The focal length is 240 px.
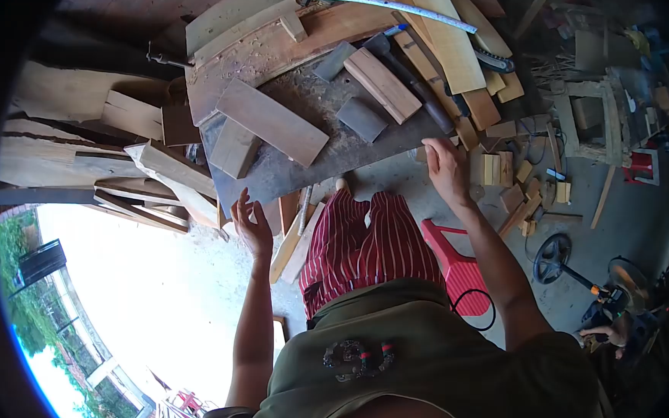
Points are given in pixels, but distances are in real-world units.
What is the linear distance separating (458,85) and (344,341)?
48.3 centimetres

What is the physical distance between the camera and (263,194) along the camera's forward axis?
0.556 meters

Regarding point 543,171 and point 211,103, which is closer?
point 211,103

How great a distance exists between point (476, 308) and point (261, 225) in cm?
92.6

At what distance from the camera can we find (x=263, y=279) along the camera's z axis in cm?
43.3

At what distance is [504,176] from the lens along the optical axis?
104.2 cm

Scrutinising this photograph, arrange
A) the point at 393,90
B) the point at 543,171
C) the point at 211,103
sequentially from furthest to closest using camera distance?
the point at 543,171, the point at 211,103, the point at 393,90

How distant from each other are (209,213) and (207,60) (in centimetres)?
80.9

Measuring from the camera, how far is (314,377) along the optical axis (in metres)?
0.180

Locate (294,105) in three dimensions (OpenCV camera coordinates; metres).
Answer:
(-0.096, -0.239, 0.502)

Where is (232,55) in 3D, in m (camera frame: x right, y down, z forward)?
(-0.280, -0.403, 0.483)

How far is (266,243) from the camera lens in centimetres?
46.3

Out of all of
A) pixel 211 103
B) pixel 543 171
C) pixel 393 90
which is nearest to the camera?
pixel 393 90

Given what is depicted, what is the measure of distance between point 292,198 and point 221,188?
0.678 meters

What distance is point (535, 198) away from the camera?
1061 mm

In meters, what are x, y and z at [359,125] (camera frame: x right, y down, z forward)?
(0.051, -0.177, 0.472)

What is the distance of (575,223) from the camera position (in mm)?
1079

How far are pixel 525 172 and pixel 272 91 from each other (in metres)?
1.365

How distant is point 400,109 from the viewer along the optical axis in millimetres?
420

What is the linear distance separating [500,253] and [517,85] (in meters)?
0.413

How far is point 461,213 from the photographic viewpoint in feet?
1.174

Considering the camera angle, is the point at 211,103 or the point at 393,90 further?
the point at 211,103
